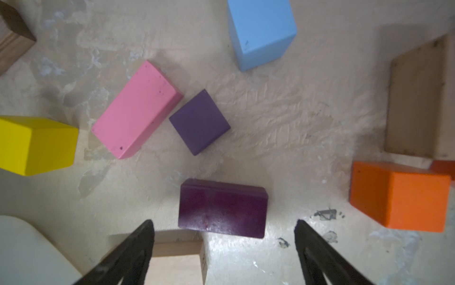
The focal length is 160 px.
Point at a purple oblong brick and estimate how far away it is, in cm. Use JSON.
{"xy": [222, 208], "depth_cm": 11.0}
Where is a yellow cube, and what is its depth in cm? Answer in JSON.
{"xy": [36, 145], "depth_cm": 10.3}
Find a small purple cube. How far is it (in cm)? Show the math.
Position in the image: (199, 122)
Edges: (186, 103), (213, 141)
Size in pixels = sqrt((213 - 186)**2 + (141 - 103)**2) = 47 px
Physical size ~ 2.9 cm
Depth = focal length * physical size / size in pixels = 160 * 2.9 / 47 = 9.9 cm
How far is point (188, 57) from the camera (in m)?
0.119
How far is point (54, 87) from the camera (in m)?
0.128
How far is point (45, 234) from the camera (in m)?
0.136
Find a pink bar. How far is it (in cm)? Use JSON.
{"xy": [137, 111], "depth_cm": 10.9}
